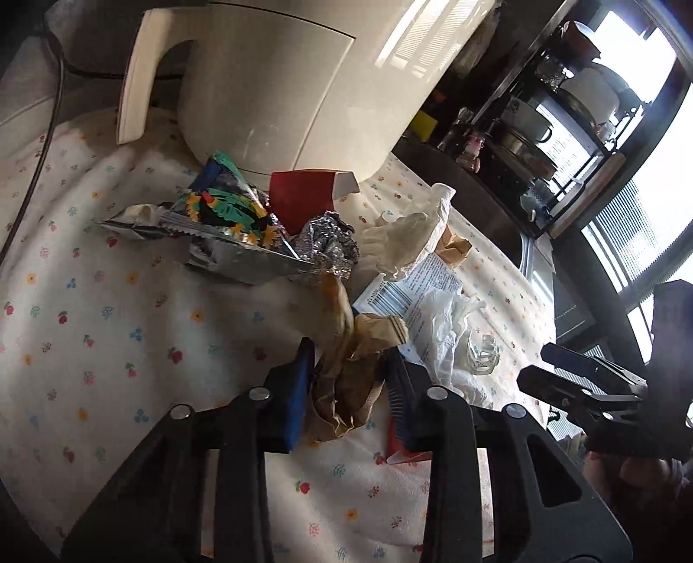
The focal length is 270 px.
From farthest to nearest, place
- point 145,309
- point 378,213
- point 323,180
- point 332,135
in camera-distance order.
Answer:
point 378,213, point 332,135, point 323,180, point 145,309

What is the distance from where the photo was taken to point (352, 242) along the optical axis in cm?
16.4

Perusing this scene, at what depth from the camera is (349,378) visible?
110 mm

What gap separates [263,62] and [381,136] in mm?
124

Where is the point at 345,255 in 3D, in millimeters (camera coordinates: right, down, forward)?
(0, -13, 157)

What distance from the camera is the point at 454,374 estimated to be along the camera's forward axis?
0.159 m

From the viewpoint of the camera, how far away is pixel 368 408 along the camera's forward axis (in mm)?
109

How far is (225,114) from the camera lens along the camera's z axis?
0.443 ft

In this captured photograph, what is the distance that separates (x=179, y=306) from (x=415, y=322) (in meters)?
0.133

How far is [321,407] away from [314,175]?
4.83 inches

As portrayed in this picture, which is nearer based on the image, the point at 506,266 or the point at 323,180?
the point at 323,180

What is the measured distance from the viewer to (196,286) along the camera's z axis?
127 mm

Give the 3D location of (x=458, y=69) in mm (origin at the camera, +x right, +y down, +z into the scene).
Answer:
(278, -511, 462)

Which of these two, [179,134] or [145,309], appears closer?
[145,309]

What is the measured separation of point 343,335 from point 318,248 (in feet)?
0.179

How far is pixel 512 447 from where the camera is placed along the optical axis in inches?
2.01

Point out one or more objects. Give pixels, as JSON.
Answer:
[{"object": "floral-clothed table", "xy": [108, 312]}]

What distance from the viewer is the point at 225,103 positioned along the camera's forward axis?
13.0 cm
